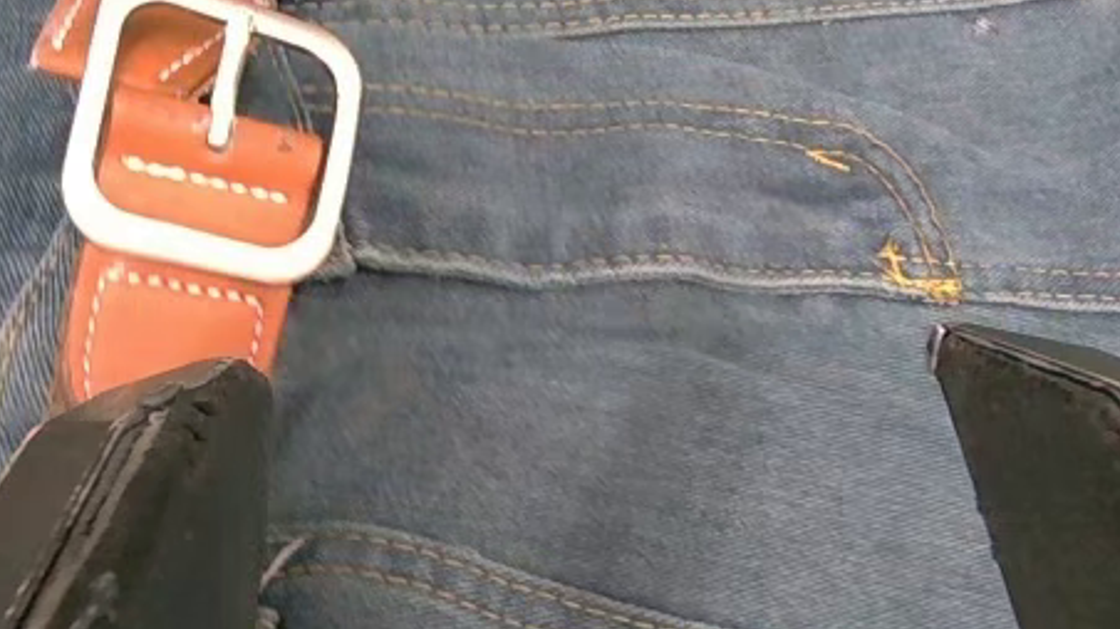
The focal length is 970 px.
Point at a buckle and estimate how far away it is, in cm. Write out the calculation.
Position in the image: (105, 224)
Edges: (77, 99), (350, 162)
Apparent size = sqrt((350 - 77)^2 + (162 - 99)^2) = 280 px
True size: about 3.8 cm
Distance from the camera = focal length * true size / apparent size = 970 * 3.8 / 280 = 13.2 cm
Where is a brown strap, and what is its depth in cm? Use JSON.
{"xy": [154, 179], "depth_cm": 12.9}
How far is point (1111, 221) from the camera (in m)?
0.217
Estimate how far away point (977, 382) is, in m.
0.094
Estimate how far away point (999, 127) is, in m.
0.226
